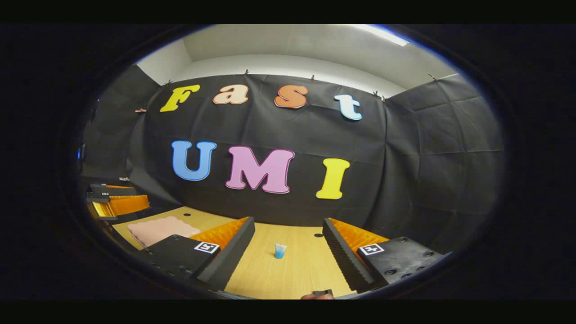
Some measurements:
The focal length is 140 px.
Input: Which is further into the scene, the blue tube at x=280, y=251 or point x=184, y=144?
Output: Point x=184, y=144
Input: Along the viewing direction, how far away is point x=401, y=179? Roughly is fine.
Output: 68 cm
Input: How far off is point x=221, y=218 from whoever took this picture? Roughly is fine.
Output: 80 cm
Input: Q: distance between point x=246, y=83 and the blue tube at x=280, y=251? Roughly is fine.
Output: 108 cm
